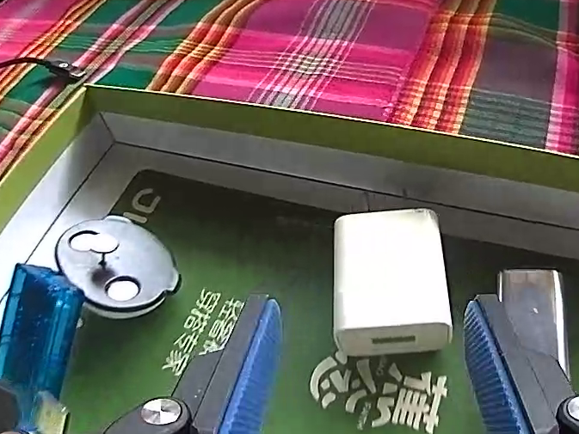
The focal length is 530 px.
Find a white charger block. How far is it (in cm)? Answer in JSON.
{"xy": [392, 304], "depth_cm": 14.2}
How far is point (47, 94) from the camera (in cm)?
26.7
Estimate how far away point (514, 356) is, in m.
0.093
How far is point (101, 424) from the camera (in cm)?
14.2
